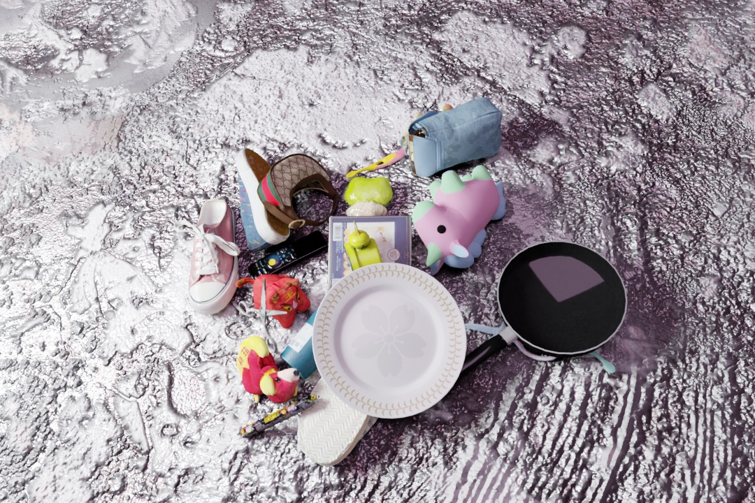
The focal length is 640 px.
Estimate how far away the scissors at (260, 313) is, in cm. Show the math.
Opposite edges: (236, 282), (276, 343)
Physical size across the line of sight ≈ 12.3 cm
Apparent size = √((276 − 236)² + (343 − 282)²) = 73 px
Depth = focal length × physical size / apparent size = 640 × 12.3 / 73 = 107.8 cm
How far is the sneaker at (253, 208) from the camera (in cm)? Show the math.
Opposite edges: (247, 148), (269, 246)
Physical size across the line of sight ≈ 19.3 cm
Apparent size = √((269 − 247)² + (246 − 148)²) = 100 px
Depth = focal length × physical size / apparent size = 640 × 19.3 / 100 = 123.5 cm
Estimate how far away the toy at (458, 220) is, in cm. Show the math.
Opposite edges: (454, 170), (454, 268)
Physical size across the line of sight ≈ 17.3 cm
Apparent size = 268 − 170 = 98 px
Depth = focal length × physical size / apparent size = 640 × 17.3 / 98 = 113.0 cm
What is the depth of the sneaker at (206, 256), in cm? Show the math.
Opposite edges: (206, 200), (218, 312)
Physical size across the line of sight ≈ 20.5 cm
Apparent size = √((218 − 206)² + (312 − 200)²) = 113 px
Depth = focal length × physical size / apparent size = 640 × 20.5 / 113 = 116.1 cm
